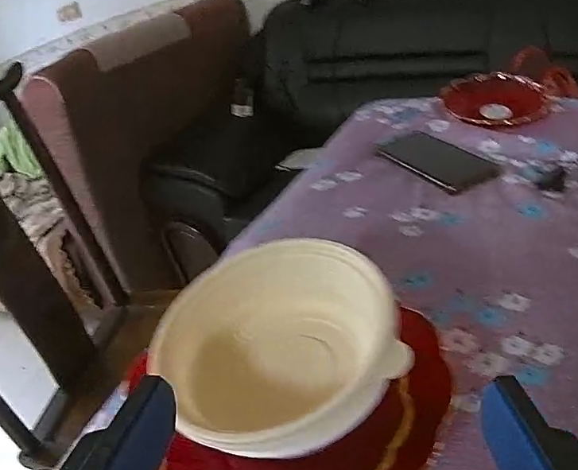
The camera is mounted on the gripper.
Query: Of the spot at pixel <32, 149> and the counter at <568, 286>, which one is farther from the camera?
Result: The spot at pixel <32, 149>.
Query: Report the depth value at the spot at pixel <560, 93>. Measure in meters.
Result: 0.827 m.
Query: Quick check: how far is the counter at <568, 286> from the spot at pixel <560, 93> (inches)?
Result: 25.8 in.
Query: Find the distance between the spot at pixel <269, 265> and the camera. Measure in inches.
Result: 12.6 in.
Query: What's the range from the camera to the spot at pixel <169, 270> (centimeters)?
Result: 159.4 cm.
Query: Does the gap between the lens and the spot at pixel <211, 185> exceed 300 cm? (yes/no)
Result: No.
